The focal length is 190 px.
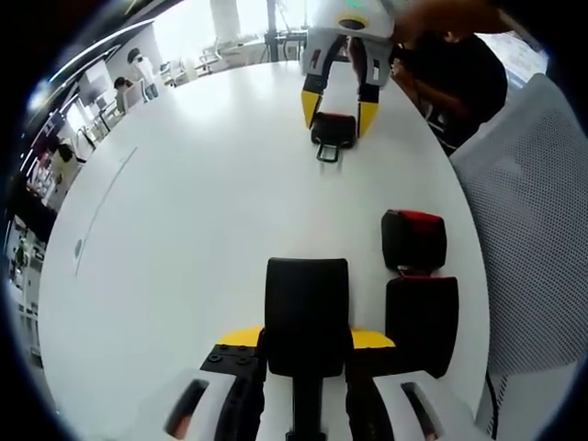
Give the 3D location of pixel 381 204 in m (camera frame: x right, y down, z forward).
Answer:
(0.071, -0.027, 0.165)

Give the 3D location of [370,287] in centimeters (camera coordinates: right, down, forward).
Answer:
(4.9, 3.9, 13.4)

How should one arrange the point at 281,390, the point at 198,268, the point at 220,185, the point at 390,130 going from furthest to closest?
the point at 390,130 > the point at 220,185 > the point at 198,268 > the point at 281,390

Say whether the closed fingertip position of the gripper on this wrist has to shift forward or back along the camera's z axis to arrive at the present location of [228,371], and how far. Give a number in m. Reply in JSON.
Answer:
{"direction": "back", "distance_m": 0.057}

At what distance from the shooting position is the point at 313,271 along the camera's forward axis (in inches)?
4.09

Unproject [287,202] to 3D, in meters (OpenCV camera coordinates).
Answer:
(-0.014, -0.027, 0.168)

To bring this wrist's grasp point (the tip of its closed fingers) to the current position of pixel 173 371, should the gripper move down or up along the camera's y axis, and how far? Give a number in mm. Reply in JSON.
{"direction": "down", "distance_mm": 51}

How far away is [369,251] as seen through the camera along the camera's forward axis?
0.146 meters

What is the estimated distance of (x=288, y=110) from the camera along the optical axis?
241 mm

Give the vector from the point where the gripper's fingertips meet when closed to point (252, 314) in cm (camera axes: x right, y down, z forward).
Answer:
(-4.0, -0.1, 1.1)

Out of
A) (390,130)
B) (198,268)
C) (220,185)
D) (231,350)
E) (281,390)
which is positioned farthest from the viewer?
(390,130)

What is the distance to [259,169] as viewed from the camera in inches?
7.36

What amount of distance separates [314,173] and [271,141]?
7.4 cm

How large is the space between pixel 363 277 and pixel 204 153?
22.4 centimetres

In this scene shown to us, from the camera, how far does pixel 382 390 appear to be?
46 mm

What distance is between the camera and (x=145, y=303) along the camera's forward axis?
0.124m

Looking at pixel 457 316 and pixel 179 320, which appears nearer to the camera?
pixel 457 316

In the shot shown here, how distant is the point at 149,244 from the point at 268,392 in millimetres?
173

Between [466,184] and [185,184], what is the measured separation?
0.340m

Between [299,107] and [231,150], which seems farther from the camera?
[299,107]

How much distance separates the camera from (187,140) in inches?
8.89

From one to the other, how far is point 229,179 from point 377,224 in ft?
0.484

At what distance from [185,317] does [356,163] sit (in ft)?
0.700

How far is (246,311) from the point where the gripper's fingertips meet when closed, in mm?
46

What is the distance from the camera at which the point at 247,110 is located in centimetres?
24.9

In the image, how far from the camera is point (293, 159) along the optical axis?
0.629ft
